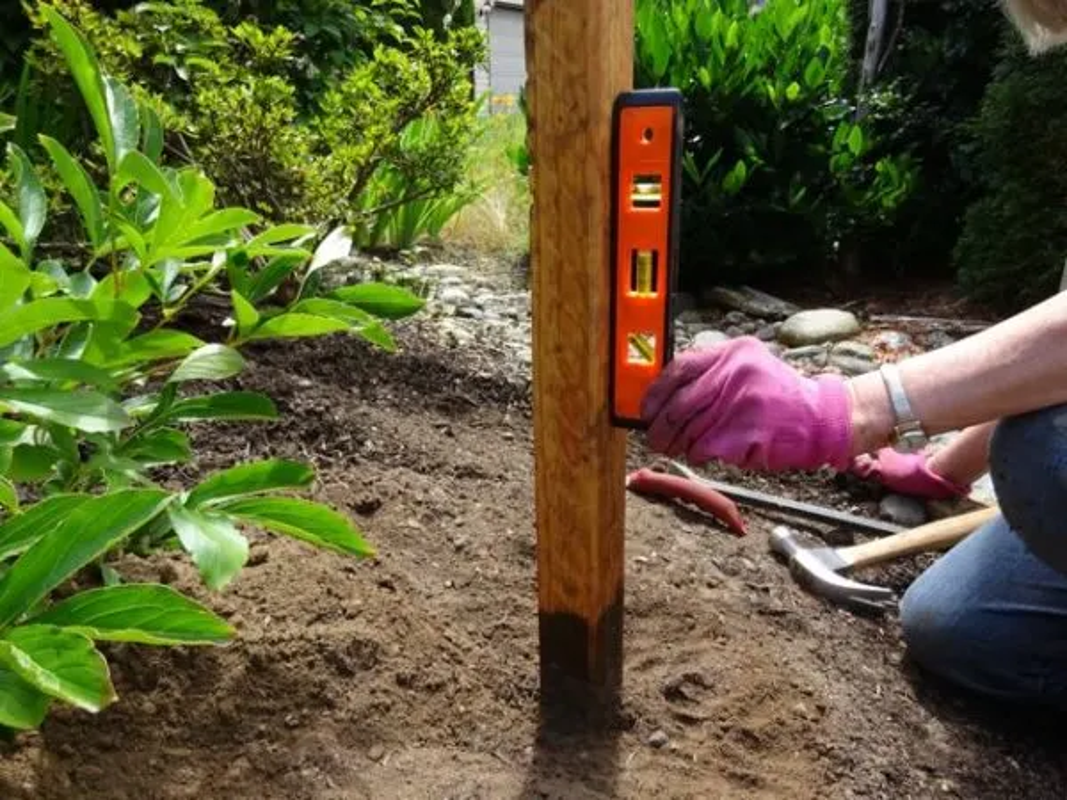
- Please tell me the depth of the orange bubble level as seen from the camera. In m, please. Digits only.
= 1.04
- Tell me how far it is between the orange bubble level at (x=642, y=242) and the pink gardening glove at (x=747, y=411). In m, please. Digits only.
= 0.14
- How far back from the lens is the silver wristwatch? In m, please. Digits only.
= 1.12
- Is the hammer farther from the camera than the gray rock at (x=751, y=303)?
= no
